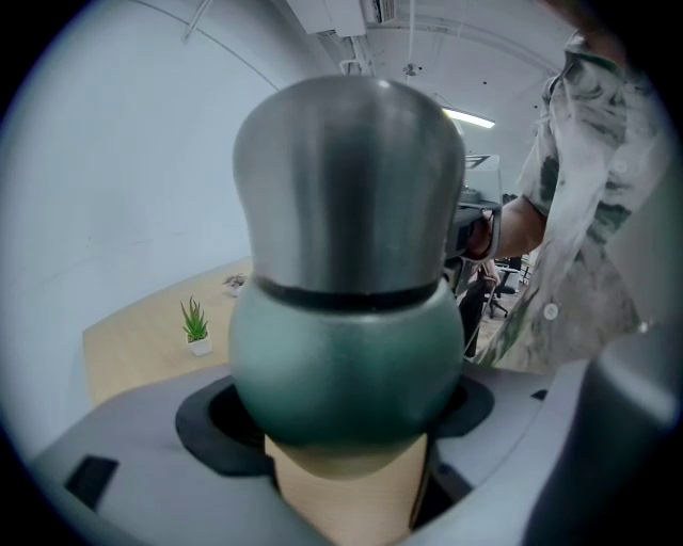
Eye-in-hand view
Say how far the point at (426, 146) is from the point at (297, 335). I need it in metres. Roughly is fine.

0.14 m

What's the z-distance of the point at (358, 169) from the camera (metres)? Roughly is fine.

Estimated at 0.08 m.

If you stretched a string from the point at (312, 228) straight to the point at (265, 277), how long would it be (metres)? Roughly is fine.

I'd say 0.04 m.

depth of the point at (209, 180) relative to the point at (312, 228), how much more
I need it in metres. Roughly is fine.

Roughly 0.62 m farther from the camera.

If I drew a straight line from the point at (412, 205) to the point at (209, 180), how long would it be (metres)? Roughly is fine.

About 1.13 m apart.

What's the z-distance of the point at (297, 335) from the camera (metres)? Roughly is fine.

Roughly 0.08 m from the viewpoint.

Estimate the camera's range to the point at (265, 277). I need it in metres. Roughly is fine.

0.08 m.

